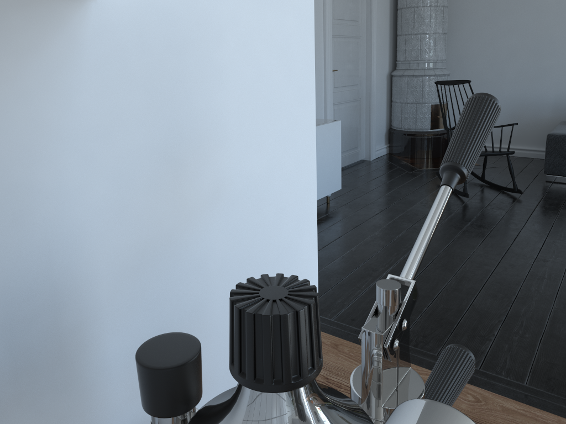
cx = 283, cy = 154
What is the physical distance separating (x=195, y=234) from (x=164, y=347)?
0.97 feet

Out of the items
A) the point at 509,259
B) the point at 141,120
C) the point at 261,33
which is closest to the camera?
the point at 141,120

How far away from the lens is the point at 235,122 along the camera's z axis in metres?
0.53

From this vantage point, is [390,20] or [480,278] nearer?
[480,278]

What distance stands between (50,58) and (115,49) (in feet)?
0.19

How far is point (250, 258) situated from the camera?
577 millimetres

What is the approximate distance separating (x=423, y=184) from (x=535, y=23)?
98.7 inches

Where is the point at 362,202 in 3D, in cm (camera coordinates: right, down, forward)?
(70, 43, 430)

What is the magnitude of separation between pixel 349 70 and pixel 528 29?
2.19 m

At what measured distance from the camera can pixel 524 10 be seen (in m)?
5.67

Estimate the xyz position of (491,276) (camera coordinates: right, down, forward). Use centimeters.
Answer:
(121, 71, 281)

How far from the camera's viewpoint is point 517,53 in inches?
228

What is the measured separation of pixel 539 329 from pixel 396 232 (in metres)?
1.37

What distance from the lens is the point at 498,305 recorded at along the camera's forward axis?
8.19ft

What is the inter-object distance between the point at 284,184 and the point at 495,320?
216 cm

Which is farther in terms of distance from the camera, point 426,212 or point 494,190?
point 494,190

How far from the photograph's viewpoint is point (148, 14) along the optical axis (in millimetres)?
426

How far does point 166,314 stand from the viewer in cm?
48

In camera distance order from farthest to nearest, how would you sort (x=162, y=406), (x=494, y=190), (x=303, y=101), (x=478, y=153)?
(x=494, y=190) > (x=303, y=101) > (x=478, y=153) > (x=162, y=406)

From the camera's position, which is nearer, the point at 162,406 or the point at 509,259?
the point at 162,406

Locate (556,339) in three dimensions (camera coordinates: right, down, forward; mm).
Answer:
(1228, 835, 2186)

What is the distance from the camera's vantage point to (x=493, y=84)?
19.7ft

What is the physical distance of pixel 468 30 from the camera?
6.07 meters
